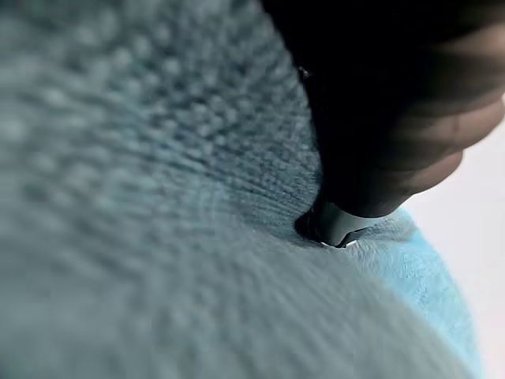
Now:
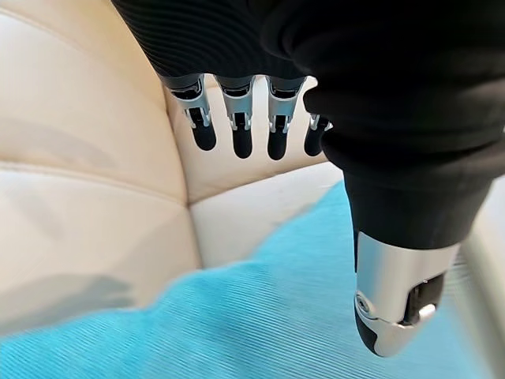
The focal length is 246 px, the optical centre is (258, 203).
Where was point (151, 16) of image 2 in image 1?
moved
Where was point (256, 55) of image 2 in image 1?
moved
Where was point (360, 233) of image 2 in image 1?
on the gripper
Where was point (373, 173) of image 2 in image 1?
on the gripper
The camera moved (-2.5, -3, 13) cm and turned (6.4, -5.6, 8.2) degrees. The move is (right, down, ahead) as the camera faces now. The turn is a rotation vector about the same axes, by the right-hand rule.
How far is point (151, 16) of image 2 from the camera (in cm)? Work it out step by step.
Match in image 1: it moved, so can't triangulate
Depth ≈ 6.5 cm
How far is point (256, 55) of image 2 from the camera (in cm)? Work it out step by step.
Match in image 1: it moved, so can't triangulate
Depth ≈ 8.1 cm
